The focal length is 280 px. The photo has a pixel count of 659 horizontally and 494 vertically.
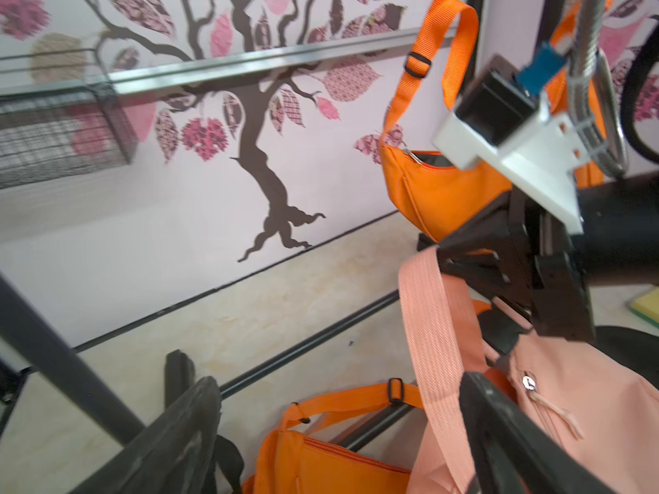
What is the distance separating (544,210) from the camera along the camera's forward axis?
16.1cm

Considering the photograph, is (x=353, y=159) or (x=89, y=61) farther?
(x=353, y=159)

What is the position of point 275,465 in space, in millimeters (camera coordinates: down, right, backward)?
(229, -60, -320)

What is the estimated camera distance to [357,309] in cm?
54.8

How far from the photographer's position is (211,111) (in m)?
0.540

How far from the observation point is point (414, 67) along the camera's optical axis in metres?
0.325

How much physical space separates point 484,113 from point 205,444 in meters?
0.177

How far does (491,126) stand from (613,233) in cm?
8.2

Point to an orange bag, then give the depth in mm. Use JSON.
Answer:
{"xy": [323, 466], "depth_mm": 314}

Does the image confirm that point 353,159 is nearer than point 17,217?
No

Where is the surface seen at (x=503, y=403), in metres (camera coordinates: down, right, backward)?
(0.041, 0.048, -0.077)

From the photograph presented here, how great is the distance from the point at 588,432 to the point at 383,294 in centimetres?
34.1

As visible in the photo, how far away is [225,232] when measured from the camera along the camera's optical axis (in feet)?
2.129

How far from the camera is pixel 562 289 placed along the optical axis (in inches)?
6.00

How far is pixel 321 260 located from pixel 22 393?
0.584m

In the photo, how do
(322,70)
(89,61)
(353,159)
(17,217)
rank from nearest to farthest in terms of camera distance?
(89,61) → (17,217) → (322,70) → (353,159)

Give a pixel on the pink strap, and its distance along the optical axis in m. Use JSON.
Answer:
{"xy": [435, 341], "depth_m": 0.214}

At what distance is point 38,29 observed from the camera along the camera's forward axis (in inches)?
15.32

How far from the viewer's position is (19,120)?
40.9cm
